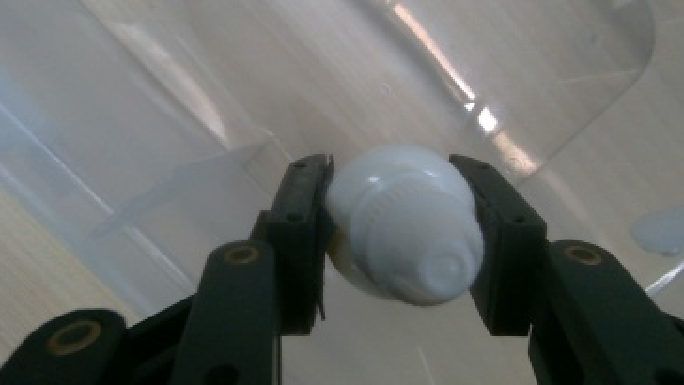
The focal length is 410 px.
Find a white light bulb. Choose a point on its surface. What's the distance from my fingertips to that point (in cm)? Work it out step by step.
Where the fingertips would meet: at (381, 183), depth ≈ 11.2 cm
White light bulb: at (403, 220), depth ≈ 7.4 cm
Ahead = object depth − fingertip depth = 7.4 − 11.2 = -3.8 cm
Right of the fingertips ≈ 0.1 cm
Down from the fingertips ≈ 0.5 cm
Distance = √(ahead² + right² + down²) = √((-3.8)² + 0.1² + 0.5²) = 3.8 cm
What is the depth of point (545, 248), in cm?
7.3
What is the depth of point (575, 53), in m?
0.176
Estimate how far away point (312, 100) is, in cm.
18.0
